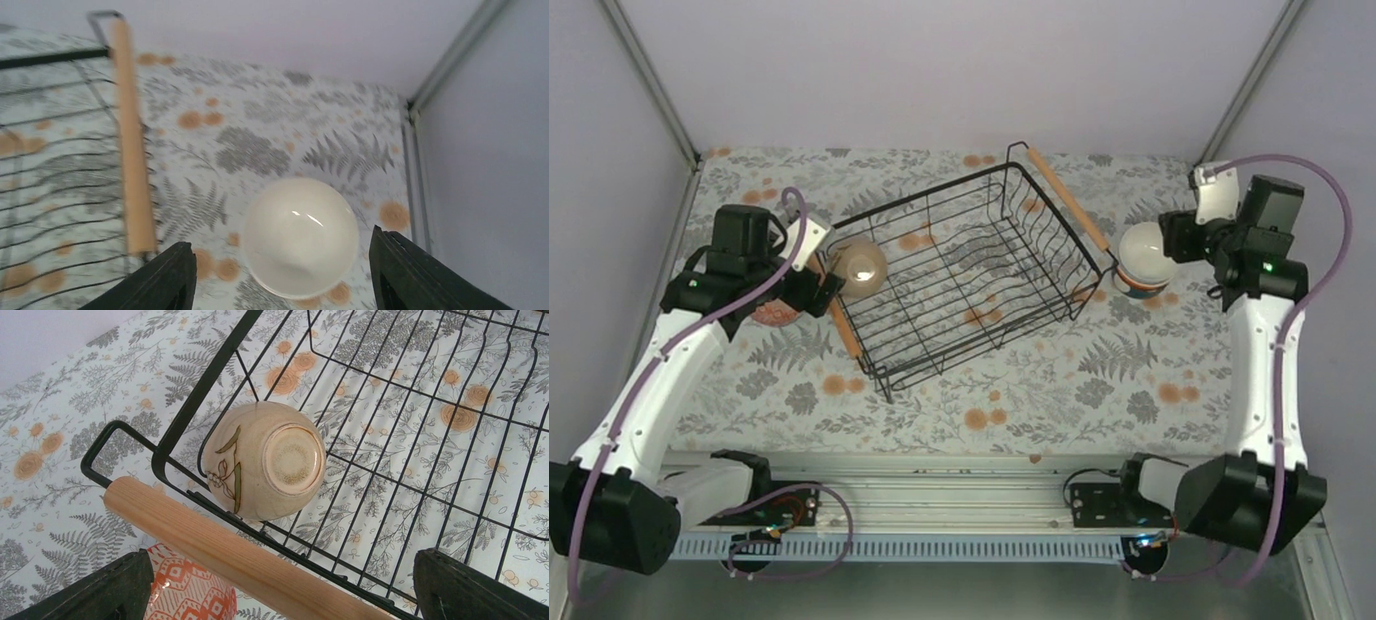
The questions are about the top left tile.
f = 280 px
Identify whether the white bowl seen at (x=301, y=236) is left or right of the gripper in the image.
Right.
How far does the TCP still need to travel forward to reach the level of the white bowl seen at (x=301, y=236)?
Around 0.179m.
